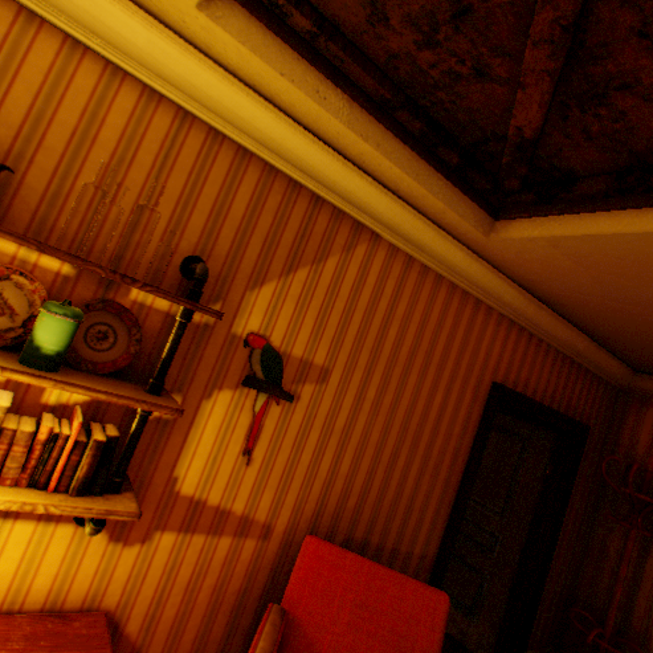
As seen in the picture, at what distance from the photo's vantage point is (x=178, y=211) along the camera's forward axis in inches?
78.3

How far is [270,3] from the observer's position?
5.36ft

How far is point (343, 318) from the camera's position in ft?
8.51

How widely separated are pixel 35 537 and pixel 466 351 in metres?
2.81

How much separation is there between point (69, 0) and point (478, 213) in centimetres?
224

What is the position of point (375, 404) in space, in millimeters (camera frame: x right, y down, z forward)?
(325, 509, 2829)

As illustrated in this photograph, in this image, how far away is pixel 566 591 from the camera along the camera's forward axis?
15.2ft

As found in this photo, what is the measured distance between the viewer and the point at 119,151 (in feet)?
5.99

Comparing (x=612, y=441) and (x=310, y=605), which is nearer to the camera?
(x=310, y=605)

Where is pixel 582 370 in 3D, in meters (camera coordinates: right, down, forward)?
(2.56, 0.43, 4.26)

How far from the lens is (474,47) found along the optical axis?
5.17 ft

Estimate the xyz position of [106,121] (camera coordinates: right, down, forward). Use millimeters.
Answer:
(-942, -884, 1782)

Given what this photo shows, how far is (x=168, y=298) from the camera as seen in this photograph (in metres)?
1.67

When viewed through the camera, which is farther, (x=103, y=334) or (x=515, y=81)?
(x=103, y=334)

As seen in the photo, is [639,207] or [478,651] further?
[478,651]

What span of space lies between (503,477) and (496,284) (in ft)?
7.76

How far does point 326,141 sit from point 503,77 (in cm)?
90

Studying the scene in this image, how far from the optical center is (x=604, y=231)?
211 centimetres

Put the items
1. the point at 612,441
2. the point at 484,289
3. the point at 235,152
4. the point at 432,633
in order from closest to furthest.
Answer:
1. the point at 235,152
2. the point at 432,633
3. the point at 484,289
4. the point at 612,441

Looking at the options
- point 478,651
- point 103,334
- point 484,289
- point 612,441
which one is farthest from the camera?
point 612,441

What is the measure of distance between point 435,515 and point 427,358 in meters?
1.25

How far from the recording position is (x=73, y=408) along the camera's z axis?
6.17 feet

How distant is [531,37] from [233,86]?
4.12 feet
